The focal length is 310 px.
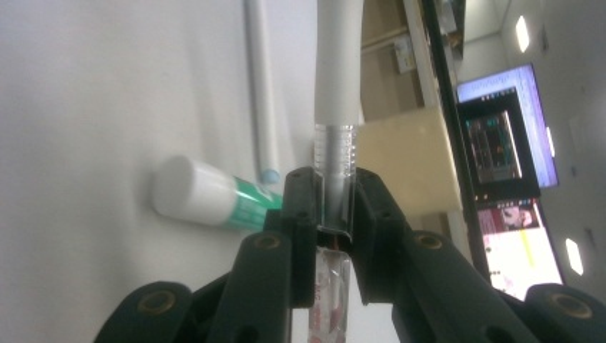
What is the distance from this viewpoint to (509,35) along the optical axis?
154.14 inches

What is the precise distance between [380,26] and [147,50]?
5.542 ft

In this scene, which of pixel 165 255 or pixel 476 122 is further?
pixel 476 122

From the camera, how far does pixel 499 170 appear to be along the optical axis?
5.163 ft

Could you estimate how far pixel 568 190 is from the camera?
3644 millimetres

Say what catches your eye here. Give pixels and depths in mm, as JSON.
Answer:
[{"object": "pen", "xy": [336, 153], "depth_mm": 88}]

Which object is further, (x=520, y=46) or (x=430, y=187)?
(x=520, y=46)

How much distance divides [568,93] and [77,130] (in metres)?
4.61

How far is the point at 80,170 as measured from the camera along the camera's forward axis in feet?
0.36

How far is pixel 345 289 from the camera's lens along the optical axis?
3.42 inches

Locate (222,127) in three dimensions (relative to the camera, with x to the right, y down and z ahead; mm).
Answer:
(-47, -25, 181)

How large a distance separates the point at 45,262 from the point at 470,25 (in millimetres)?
5120

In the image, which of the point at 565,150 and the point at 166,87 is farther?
the point at 565,150

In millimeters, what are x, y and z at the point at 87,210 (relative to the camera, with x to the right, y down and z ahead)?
(-75, 14, 108)

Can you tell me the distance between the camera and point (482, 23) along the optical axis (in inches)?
161.20

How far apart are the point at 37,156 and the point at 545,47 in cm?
479.8

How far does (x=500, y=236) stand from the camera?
1754mm

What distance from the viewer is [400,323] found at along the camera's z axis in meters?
0.07
